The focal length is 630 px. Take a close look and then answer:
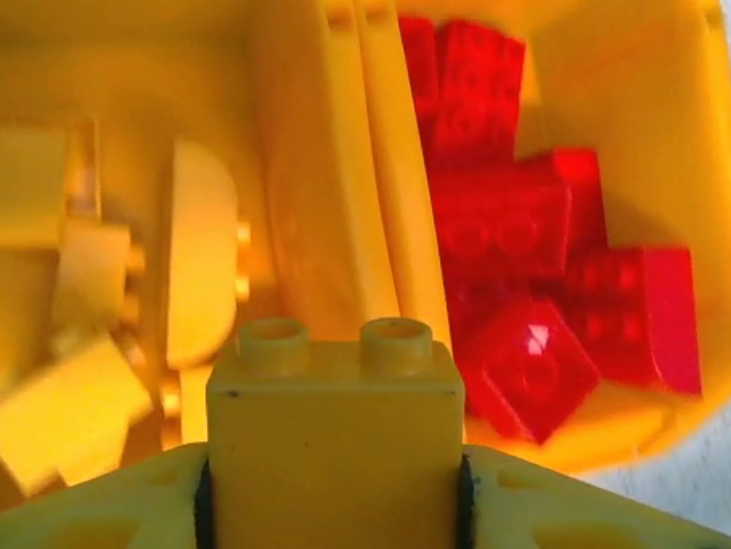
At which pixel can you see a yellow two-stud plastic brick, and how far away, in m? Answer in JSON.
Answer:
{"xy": [333, 443], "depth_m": 0.078}

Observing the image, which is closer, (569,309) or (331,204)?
(331,204)

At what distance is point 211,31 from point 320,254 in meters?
0.09

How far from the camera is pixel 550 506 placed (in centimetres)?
7.3

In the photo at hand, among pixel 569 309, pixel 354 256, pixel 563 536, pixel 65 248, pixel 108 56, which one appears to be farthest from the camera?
pixel 569 309

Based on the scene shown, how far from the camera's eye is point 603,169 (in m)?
0.23

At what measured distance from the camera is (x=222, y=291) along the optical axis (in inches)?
6.97

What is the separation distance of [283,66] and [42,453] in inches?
4.61

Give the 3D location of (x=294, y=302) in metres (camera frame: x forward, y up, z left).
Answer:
(0.196, -0.009, 0.022)

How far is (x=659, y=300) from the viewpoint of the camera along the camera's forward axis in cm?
19.3

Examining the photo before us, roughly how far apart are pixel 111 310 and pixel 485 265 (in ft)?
0.38

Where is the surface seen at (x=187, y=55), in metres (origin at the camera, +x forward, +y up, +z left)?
(0.205, 0.074, 0.060)

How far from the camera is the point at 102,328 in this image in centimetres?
17.9

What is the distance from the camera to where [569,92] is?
0.804 ft

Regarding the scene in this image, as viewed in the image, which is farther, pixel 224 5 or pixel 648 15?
pixel 648 15

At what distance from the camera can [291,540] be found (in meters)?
0.08

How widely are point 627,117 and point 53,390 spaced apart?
7.81 inches

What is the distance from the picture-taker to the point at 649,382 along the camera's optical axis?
7.77 inches
